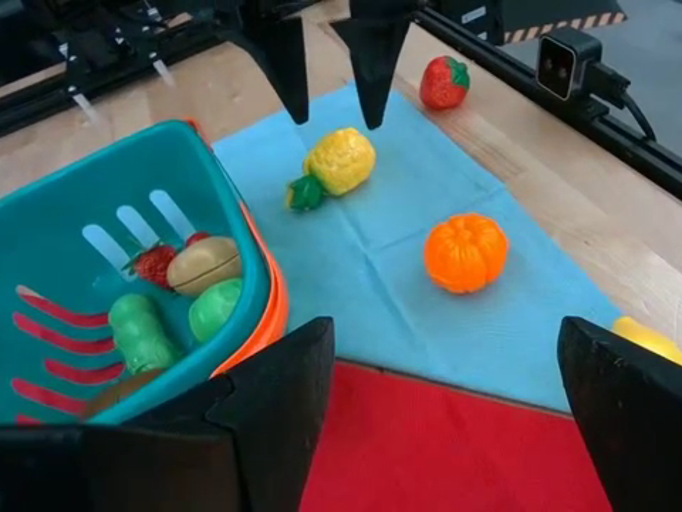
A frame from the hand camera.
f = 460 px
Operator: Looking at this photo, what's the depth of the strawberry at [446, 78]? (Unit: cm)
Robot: 40.5
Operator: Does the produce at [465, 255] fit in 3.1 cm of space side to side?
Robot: No.
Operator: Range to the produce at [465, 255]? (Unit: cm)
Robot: 27.3
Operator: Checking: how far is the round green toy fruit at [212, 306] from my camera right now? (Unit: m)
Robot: 0.268
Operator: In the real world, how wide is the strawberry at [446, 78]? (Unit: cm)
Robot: 4.2
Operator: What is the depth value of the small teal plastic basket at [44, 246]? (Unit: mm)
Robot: 323
